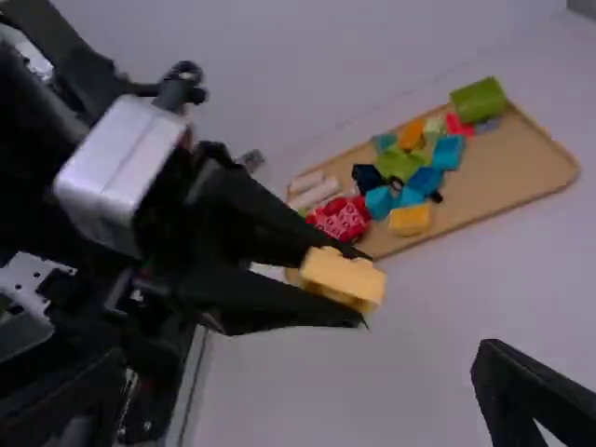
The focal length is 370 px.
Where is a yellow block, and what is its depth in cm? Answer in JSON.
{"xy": [352, 283], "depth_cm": 14.7}
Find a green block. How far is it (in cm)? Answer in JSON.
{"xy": [479, 101], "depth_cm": 51.3}
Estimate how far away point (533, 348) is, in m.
0.310
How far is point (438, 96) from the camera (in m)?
0.655
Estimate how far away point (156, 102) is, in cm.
11.7
